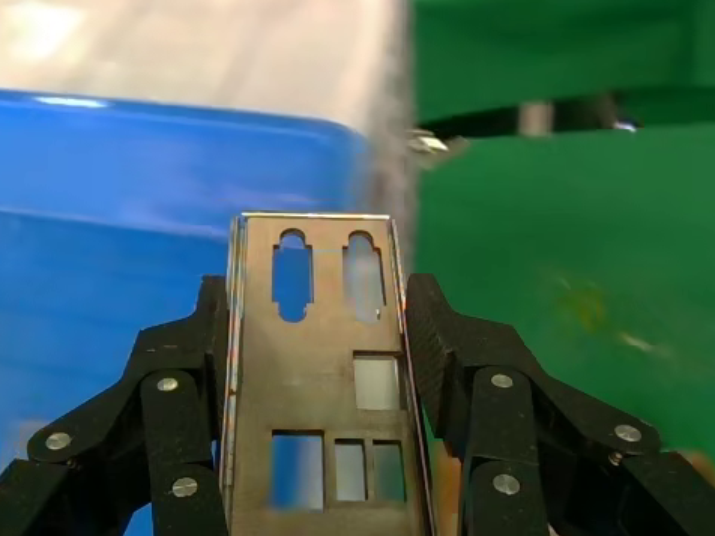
[request] Give me the range from the camera to the spot at pixel x=229, y=90. Give it in cm. Leave out the unit.
[reply] 43.0
[request] For this image, determine the depth of the spot at pixel x=433, y=122. Give it in cm. Leave out the unit.
[reply] 140.2
[request] Is it more than 20 centimetres from the camera to the spot at pixel x=278, y=87? Write 1 for yes and 0 for no.
[reply] 1
[request] Find the depth of the spot at pixel x=205, y=497. Give it in cm. Leave out the unit.
[reply] 8.9
[request] Camera-wise, the spot at pixel x=558, y=120 or the spot at pixel x=36, y=225, which is closer?
[reply] spot at pixel x=36, y=225
[request] Tell me how far into the scene the spot at pixel x=502, y=349 sits, measured from the camera. Give it in cm. Leave out the unit.
[reply] 13.4
